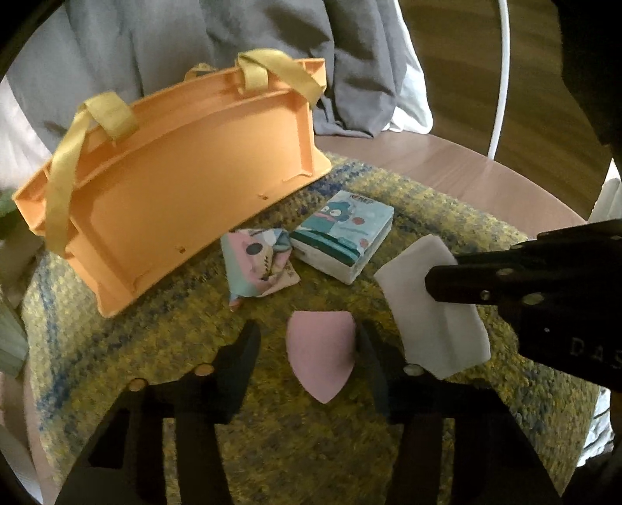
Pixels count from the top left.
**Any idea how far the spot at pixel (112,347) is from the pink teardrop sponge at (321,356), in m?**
0.172m

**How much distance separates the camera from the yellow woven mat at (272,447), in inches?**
3.8in

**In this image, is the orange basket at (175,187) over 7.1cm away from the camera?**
yep

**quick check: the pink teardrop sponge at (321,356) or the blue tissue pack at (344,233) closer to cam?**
the pink teardrop sponge

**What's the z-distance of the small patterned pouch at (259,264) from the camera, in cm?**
14.8cm

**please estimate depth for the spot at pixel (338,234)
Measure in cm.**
16.1cm

